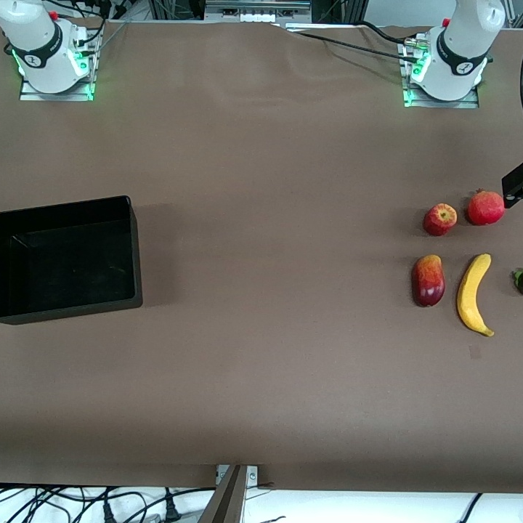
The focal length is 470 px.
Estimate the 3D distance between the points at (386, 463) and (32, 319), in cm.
82.3
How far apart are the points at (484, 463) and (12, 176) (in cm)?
126.2
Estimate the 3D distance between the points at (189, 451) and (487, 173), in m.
0.97
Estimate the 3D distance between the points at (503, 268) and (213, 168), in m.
0.73
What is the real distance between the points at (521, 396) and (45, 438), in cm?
101.2
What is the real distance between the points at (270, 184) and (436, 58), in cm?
51.9
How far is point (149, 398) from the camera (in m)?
1.01
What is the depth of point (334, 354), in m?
1.04
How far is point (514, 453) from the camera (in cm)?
98.1
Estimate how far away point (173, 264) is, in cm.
110.9
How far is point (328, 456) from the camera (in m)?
0.98
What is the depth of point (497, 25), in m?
1.04
